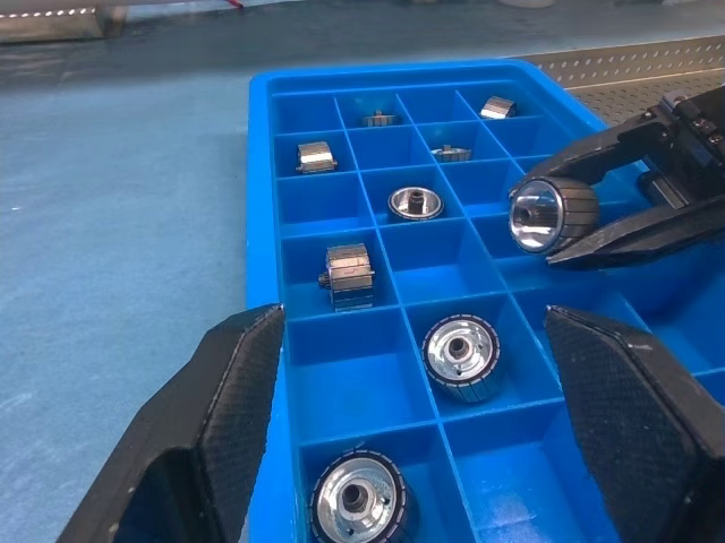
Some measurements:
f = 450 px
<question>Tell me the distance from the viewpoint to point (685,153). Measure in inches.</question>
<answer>7.7 inches.</answer>
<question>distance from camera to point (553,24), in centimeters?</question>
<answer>61.7 centimeters.</answer>
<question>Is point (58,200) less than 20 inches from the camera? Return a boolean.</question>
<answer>True</answer>
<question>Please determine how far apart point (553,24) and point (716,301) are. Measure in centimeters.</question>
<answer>55.3 centimeters.</answer>
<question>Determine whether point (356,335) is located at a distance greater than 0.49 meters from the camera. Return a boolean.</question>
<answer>False</answer>
